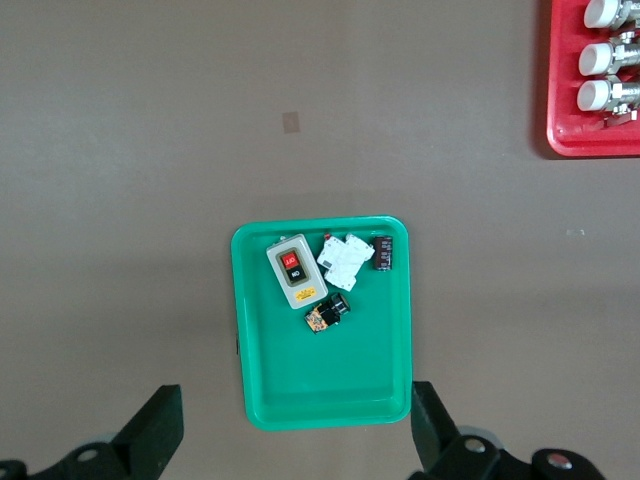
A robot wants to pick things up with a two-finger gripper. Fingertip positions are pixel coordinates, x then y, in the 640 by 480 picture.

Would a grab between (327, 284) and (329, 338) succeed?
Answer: No

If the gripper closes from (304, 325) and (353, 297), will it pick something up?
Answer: Yes

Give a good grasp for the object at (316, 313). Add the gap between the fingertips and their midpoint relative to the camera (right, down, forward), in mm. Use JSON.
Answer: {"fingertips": [[300, 316], [354, 303]], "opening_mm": 87, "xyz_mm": [7, 103, 610]}

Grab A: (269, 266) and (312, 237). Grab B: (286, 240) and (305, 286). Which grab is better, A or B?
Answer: A

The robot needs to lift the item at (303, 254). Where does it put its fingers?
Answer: [[274, 279], [322, 258]]

